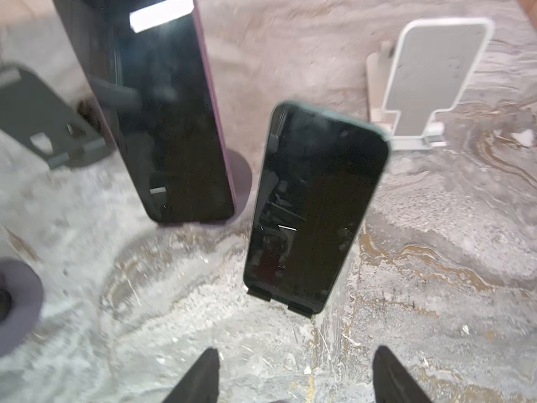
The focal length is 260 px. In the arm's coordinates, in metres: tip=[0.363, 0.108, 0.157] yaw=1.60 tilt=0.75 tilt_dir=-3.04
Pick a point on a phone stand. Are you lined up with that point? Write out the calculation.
Phone stand: pixel (242, 174)
Going straight down, the gripper lands at: (304, 320)
Gap right in the picture ≈ -0.061 m
Gap up in the picture ≈ 0.134 m
Picture right, in the arm's axes = (cos(yaw), sin(yaw)) = (cos(1.60), sin(1.60)) = (-0.029, 1.000)
Picture up, in the arm's axes = (-sin(yaw), cos(yaw)) = (-1.000, -0.029)
Move = gap right × picture right + gap up × picture up = -0.061 × (-0.029, 1.000) + 0.134 × (-1.000, -0.029) = (-0.132, -0.065) m
Goal = tip + move = (0.363, 0.108) + (-0.132, -0.065) = (0.231, 0.043) m
Length of the move = √((-0.132)² + (-0.065)²) = 0.147 m
Lined up (within 0.02 m)? 0.147 ≥ 0.02, so no
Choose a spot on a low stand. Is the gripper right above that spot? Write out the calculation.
Low stand: pixel (300, 307)
Going straight down, the gripper lands at: (304, 320)
Gap right in the picture ≈ -0.002 m
Gap up in the picture ≈ 0.012 m
Picture right, in the arm's axes = (cos(yaw), sin(yaw)) = (cos(1.60), sin(1.60)) = (-0.029, 1.000)
Picture up, in the arm's axes = (-sin(yaw), cos(yaw)) = (-1.000, -0.029)
Move = gap right × picture right + gap up × picture up = -0.002 × (-0.029, 1.000) + 0.012 × (-1.000, -0.029) = (-0.012, -0.002) m
Goal = tip + move = (0.363, 0.108) + (-0.012, -0.002) = (0.351, 0.106) m
Length of the move = √((-0.012)² + (-0.002)²) = 0.012 m
Lined up (within 0.02 m)? 0.012 < 0.02, so yes
